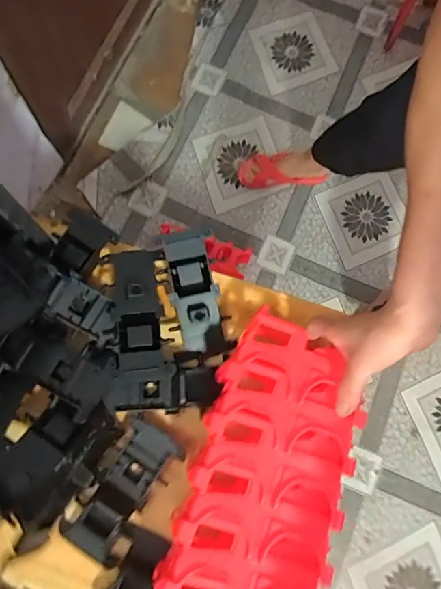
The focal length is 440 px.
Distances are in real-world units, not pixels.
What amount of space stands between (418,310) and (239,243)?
30.00 inches

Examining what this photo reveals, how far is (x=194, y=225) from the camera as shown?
1112mm

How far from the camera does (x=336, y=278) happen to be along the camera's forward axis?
3.671ft

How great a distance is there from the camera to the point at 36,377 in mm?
476

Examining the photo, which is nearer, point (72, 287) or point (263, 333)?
point (263, 333)

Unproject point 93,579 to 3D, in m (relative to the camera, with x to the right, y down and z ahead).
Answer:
(-0.135, 0.301, 0.469)

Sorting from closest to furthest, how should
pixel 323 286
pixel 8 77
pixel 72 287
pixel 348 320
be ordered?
pixel 348 320 → pixel 72 287 → pixel 8 77 → pixel 323 286

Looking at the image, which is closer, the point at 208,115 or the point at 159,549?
the point at 159,549

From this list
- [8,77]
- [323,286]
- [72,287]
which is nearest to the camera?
[72,287]

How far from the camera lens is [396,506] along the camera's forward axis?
986mm

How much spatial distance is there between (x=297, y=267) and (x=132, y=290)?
702 millimetres

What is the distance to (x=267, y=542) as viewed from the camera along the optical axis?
1.334 ft

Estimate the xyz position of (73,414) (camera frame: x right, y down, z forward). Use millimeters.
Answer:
(-156, 127, 470)

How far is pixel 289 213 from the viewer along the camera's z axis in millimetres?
1159

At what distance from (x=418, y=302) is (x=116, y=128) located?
3.336ft

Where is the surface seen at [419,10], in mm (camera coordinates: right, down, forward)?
(599, -853, 1333)

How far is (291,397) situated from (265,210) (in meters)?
0.783

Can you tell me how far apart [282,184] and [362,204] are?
21.9cm

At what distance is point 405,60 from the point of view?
1.282 meters

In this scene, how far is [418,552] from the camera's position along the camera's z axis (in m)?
0.957

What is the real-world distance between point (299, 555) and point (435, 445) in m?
0.733

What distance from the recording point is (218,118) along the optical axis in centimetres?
120.7

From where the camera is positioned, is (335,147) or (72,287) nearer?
(72,287)
